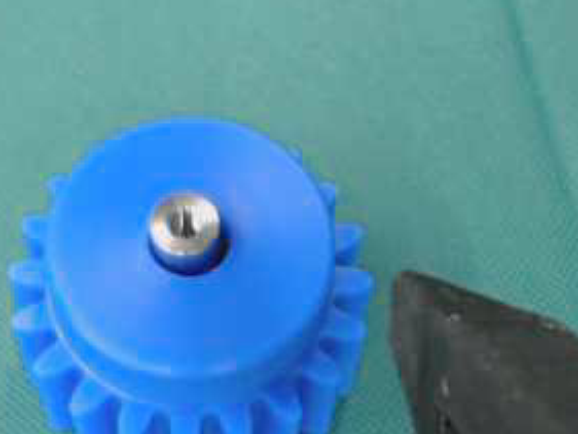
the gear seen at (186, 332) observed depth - 21.6 centimeters.
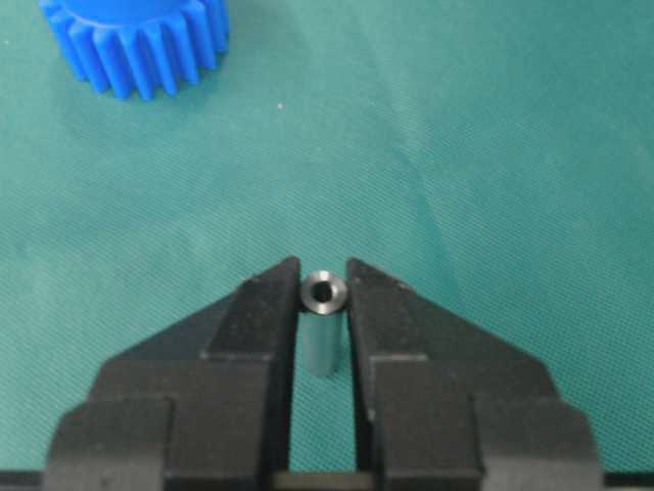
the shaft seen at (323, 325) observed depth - 14.7 centimeters.
